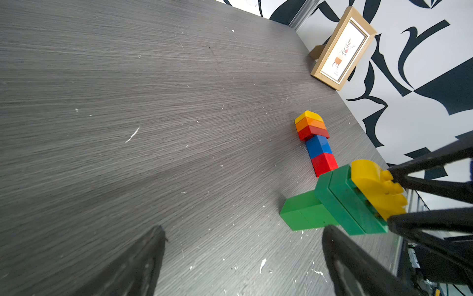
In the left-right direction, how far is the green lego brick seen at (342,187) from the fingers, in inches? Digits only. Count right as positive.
+4.0
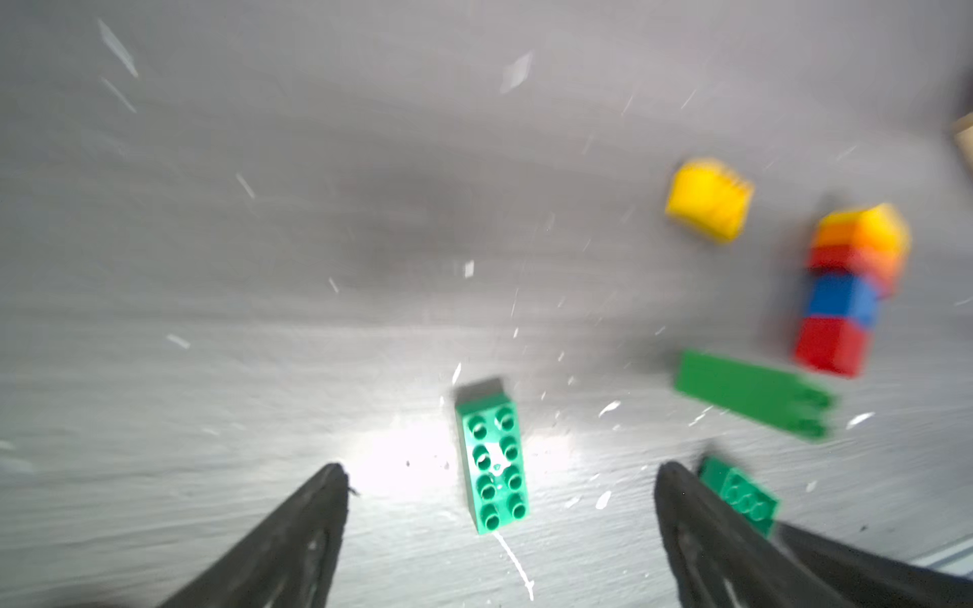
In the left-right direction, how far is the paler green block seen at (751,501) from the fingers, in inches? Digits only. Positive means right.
+7.3
